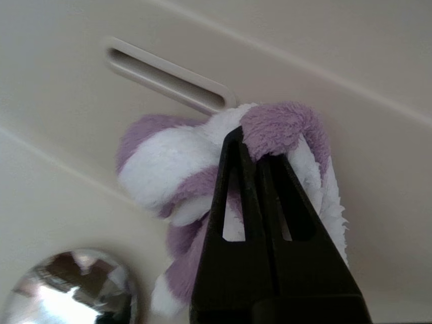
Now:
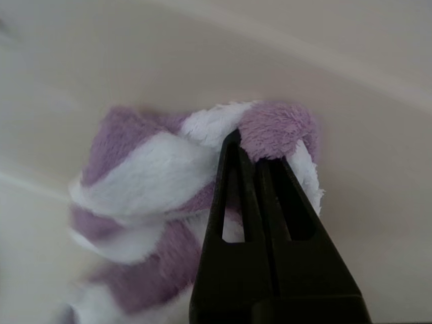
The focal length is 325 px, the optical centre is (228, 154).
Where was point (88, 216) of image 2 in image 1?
hidden
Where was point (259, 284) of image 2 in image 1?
on the gripper
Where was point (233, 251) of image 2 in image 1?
on the gripper
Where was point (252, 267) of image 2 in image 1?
on the gripper
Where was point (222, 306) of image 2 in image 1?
on the gripper
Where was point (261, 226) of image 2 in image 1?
on the gripper
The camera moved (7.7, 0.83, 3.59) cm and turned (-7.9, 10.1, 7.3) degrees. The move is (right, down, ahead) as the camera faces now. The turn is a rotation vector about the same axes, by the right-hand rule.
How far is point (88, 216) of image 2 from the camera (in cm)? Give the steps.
Same point in image 1: hidden, so can't triangulate
Estimated depth ≈ 14.3 cm
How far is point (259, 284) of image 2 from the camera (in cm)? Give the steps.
Same point in image 1: it moves with the camera, so can't triangulate
Estimated depth ≈ 6.8 cm
